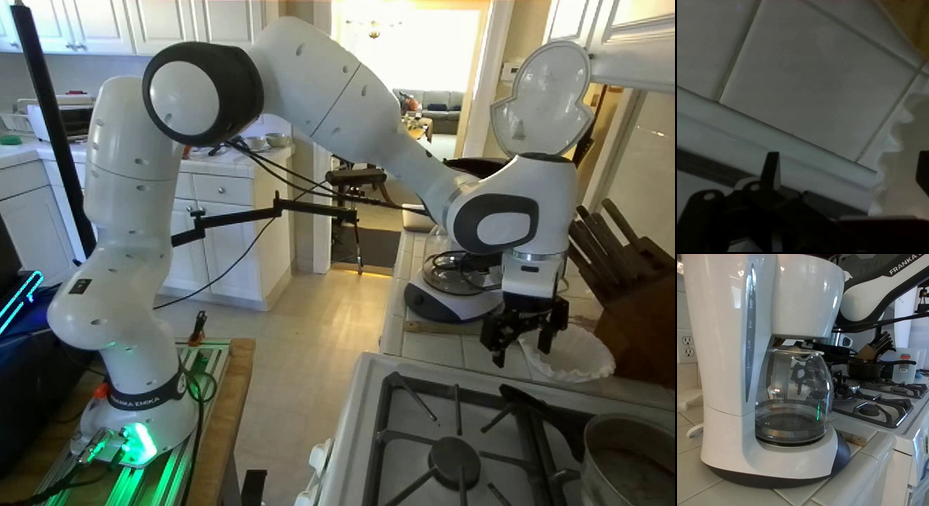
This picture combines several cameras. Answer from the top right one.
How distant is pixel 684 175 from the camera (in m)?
0.219

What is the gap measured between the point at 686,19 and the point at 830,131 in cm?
11.9

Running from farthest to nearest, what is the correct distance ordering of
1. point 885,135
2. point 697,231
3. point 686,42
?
point 885,135
point 686,42
point 697,231

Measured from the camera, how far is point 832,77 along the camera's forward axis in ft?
0.575

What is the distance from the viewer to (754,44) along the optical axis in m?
0.159

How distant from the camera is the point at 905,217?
9.7 centimetres

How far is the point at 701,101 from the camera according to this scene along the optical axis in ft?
0.559

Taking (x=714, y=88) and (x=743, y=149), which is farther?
(x=743, y=149)

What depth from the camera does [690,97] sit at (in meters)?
0.169

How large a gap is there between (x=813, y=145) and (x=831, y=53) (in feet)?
0.231

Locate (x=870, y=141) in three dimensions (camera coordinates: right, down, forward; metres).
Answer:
(0.054, 0.013, 0.204)

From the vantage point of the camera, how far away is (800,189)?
8.59 inches

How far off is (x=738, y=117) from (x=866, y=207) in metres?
0.147

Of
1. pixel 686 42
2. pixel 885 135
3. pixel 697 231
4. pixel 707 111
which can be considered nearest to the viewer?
pixel 697 231

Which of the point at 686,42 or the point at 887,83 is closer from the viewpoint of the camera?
the point at 686,42

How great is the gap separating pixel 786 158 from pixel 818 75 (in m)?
0.070

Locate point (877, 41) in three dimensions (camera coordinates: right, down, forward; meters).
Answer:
(0.049, -0.055, 0.169)

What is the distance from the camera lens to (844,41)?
0.544ft

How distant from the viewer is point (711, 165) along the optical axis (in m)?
0.196

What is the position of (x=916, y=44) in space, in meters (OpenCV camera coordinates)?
(0.075, -0.054, 0.169)

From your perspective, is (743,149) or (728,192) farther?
(728,192)

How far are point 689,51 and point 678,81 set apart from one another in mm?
22
